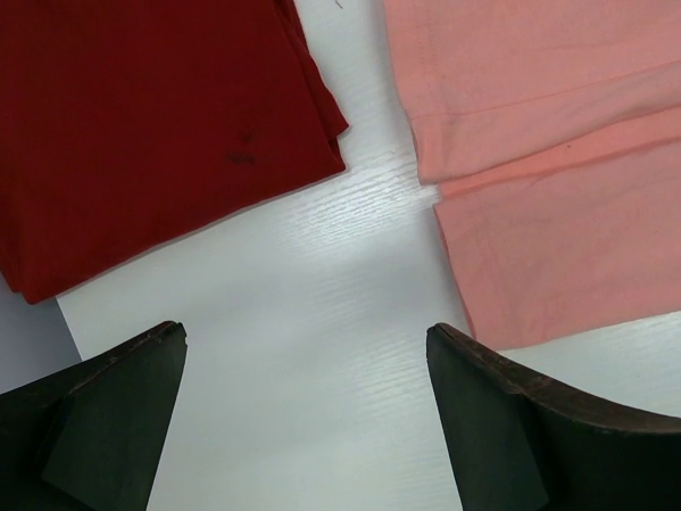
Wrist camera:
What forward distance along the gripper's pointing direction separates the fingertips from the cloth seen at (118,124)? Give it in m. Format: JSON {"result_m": 0.174}
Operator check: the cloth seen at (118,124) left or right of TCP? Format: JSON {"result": "left"}
